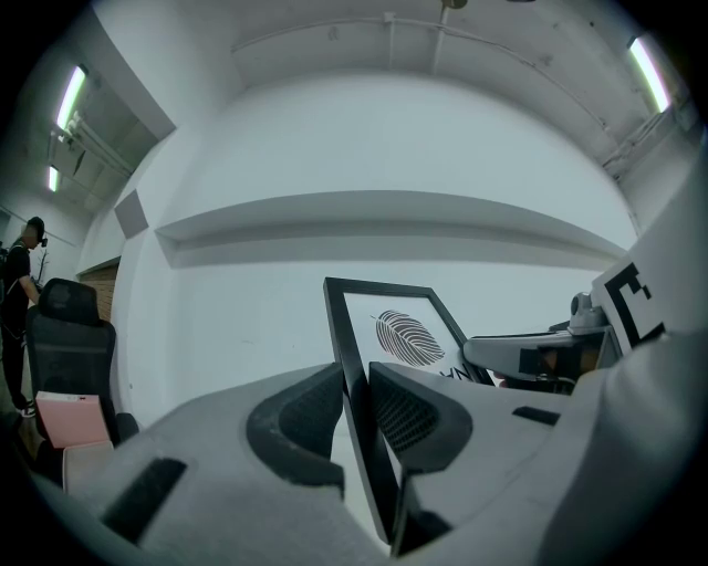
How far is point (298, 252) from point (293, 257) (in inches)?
0.88

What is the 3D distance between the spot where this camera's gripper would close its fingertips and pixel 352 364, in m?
0.014

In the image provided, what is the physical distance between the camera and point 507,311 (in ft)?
1.590

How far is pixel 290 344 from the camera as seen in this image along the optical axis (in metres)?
0.500

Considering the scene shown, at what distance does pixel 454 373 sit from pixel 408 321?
0.070 meters

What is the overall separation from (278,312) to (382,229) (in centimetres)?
46.1

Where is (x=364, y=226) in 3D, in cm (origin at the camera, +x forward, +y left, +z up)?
(58.1, -3.7, 20.3)

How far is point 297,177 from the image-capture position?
0.456 m

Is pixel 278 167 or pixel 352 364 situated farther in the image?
pixel 278 167

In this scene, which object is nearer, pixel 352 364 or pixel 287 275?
pixel 352 364

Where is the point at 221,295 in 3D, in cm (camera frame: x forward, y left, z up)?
(54.9, 51.6, -5.2)

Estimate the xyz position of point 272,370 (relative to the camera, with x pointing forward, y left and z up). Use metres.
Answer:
(0.480, 0.269, -0.293)

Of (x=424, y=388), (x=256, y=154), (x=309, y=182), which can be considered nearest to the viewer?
(x=424, y=388)

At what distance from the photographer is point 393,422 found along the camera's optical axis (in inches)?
3.15

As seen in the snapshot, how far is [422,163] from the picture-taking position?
0.449 m

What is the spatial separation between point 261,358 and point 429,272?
2.093ft

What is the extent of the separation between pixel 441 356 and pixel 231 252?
76.4 cm

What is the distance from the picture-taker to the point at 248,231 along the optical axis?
23.71 inches

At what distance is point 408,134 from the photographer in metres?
0.494

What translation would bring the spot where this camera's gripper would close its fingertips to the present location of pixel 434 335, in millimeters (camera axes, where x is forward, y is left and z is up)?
(49, -75, -2)

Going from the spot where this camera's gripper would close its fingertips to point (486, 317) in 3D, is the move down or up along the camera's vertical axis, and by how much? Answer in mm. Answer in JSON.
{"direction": "down", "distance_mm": 71}

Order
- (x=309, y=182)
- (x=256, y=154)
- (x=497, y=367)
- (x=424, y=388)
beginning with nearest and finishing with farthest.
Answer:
(x=424, y=388), (x=497, y=367), (x=309, y=182), (x=256, y=154)

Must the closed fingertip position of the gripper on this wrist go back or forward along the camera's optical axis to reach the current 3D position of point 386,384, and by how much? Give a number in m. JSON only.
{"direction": "back", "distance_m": 0.022}

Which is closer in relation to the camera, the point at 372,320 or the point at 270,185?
the point at 372,320

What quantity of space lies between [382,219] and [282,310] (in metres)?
0.462

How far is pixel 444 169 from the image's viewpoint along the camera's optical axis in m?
0.440

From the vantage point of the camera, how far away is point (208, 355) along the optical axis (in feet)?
1.624
